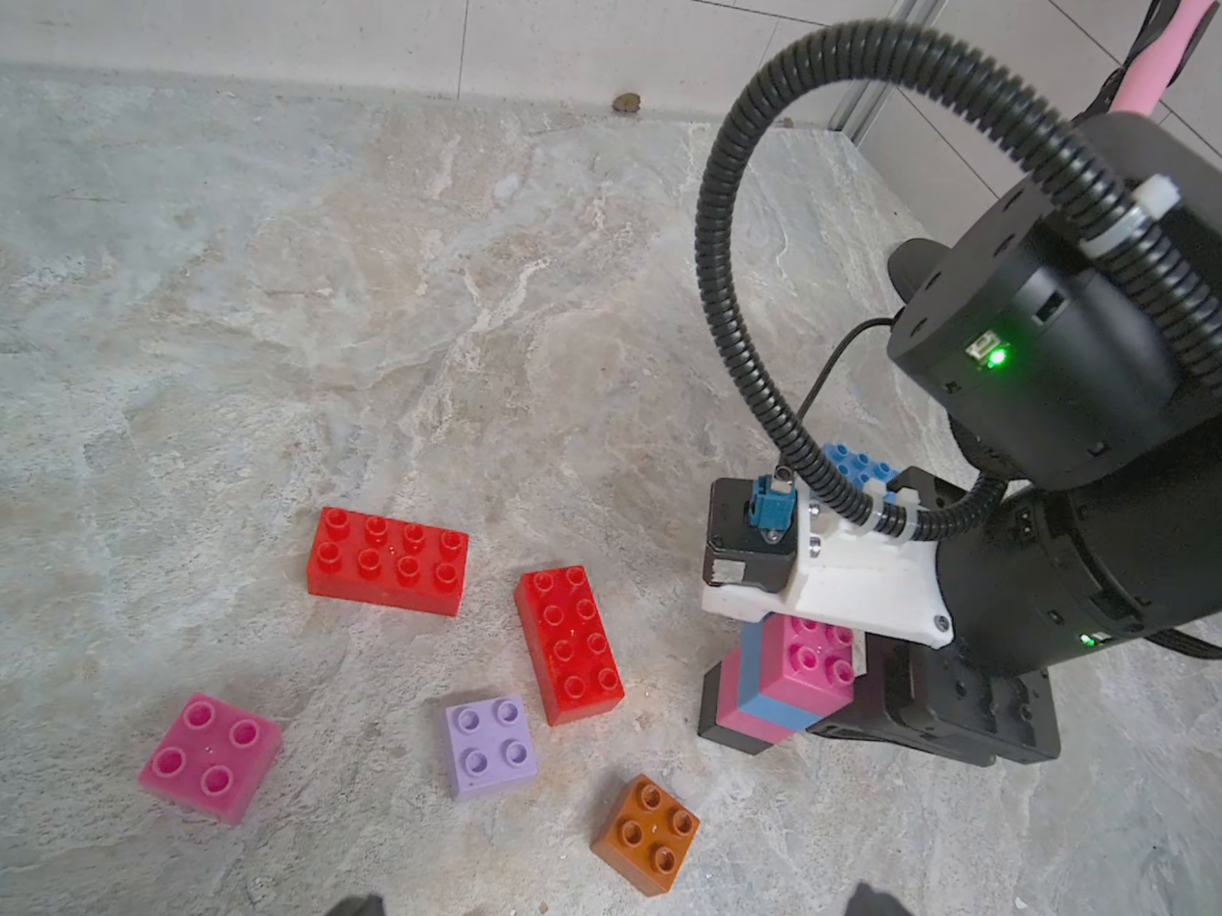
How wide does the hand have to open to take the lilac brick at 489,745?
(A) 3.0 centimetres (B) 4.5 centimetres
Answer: (A) 3.0 centimetres
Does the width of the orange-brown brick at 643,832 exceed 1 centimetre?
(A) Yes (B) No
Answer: (A) Yes
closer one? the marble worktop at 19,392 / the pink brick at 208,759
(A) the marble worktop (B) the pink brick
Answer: (B) the pink brick
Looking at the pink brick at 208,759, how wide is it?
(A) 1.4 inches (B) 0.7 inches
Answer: (A) 1.4 inches
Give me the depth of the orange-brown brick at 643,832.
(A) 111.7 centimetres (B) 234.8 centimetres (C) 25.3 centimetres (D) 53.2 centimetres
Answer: (C) 25.3 centimetres
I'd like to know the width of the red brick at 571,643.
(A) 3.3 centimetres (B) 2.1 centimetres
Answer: (A) 3.3 centimetres
